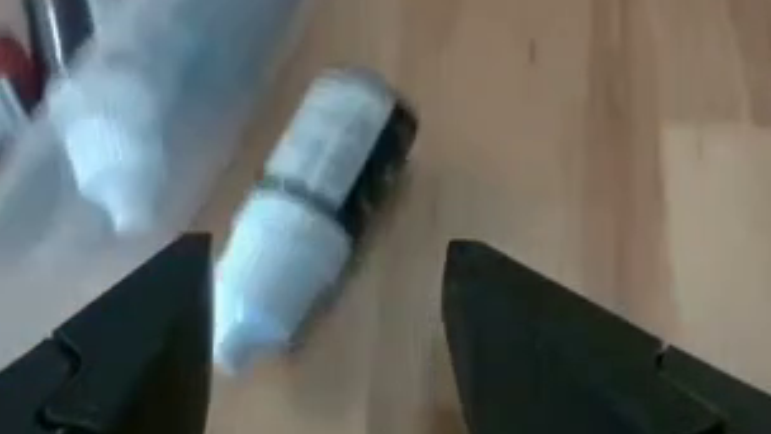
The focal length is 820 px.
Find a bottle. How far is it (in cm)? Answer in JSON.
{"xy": [341, 156], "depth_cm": 13.4}
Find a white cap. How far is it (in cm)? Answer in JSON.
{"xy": [277, 272], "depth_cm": 12.5}
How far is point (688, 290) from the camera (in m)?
0.130
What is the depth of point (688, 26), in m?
0.156
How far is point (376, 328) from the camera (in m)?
0.135
